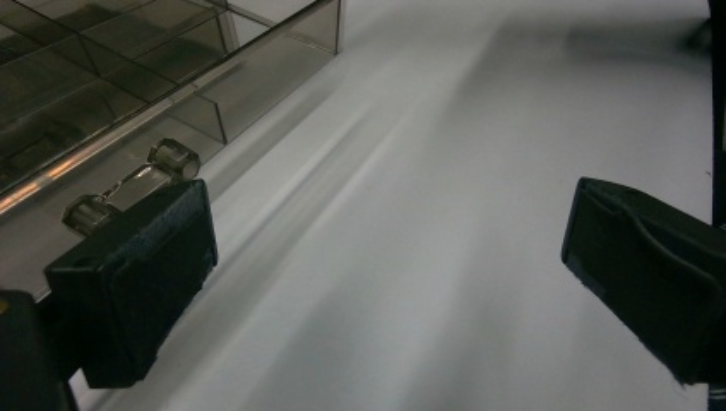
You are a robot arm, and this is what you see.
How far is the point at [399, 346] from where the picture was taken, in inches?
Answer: I'd estimate 4.5 inches.
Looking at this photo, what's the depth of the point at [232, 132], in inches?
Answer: Roughly 6.8 inches.
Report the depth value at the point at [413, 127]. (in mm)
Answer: Its depth is about 187 millimeters.
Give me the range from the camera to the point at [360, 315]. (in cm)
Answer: Depth: 12.0 centimeters.
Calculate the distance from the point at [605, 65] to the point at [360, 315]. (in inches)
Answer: They're about 9.0 inches apart.
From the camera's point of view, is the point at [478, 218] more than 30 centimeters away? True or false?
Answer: false
